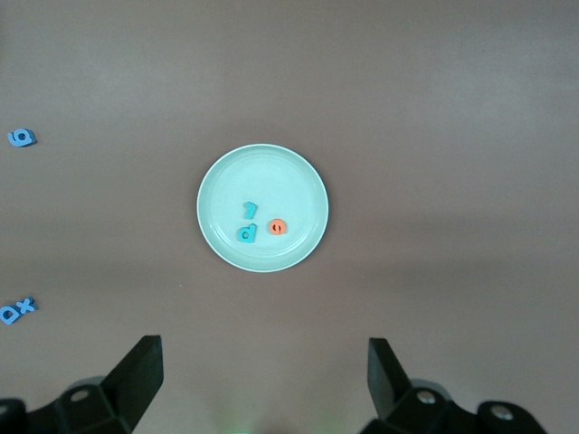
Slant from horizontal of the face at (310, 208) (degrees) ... 21 degrees
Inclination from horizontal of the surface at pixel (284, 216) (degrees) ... 2 degrees
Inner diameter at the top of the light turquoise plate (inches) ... 7.4 in
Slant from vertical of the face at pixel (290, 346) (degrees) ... 90 degrees
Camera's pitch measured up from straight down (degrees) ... 13 degrees
